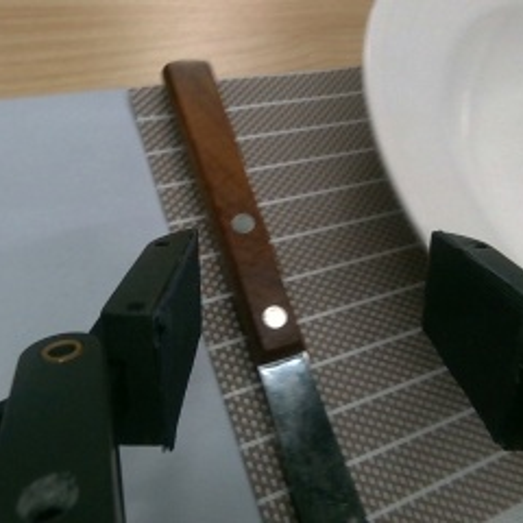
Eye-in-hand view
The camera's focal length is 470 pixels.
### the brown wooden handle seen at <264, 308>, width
0.5 in

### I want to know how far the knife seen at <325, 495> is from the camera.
4.4 in

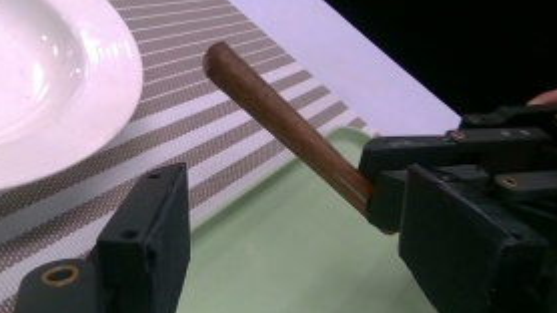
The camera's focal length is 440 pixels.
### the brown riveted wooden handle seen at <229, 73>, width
0.4 in

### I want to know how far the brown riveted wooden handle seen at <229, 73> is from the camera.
5.2 in

